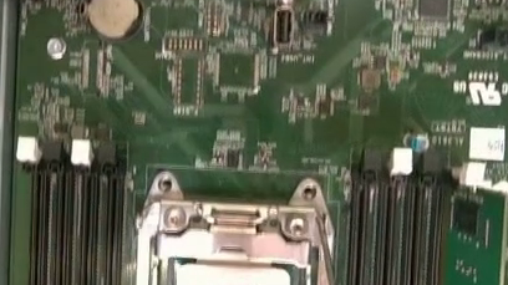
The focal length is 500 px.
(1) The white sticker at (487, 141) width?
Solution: 0.013 m
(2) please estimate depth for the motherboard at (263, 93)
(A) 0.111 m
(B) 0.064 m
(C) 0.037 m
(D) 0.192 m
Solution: (D) 0.192 m
